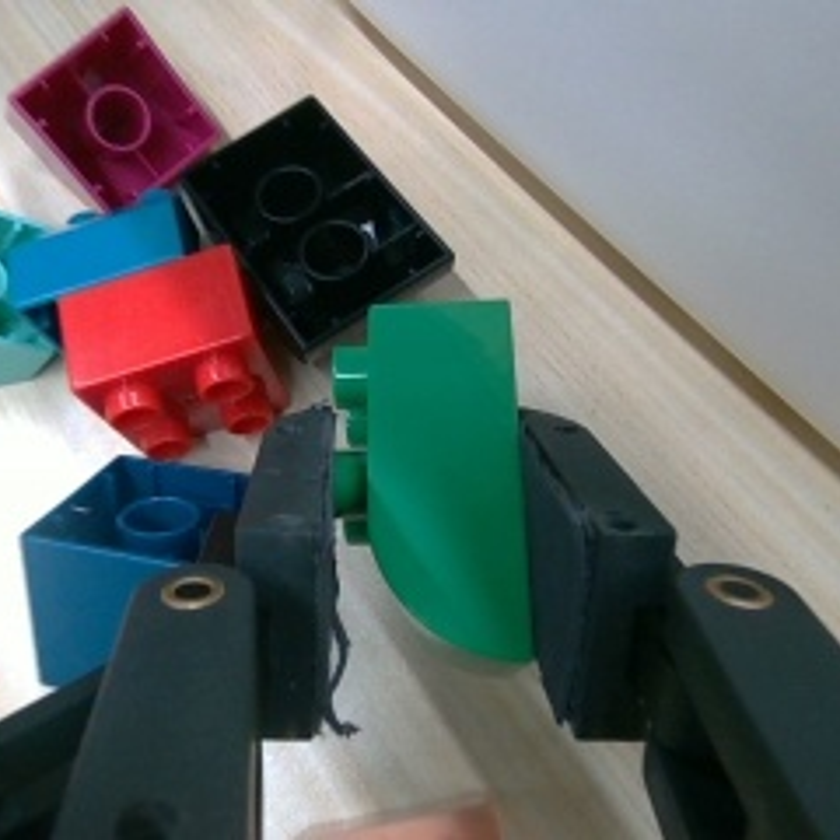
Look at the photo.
Operator: Is the red block at (169,369) under 80 millimetres across? Return a boolean.
Robot: True
Operator: Imagine sliding the blue block at (110,246) to where the red block at (169,369) is: how far left/right, up/down and forward/back does it go, by the camera's axes?
Robot: Right 12 millimetres; down 22 millimetres; back 7 millimetres.
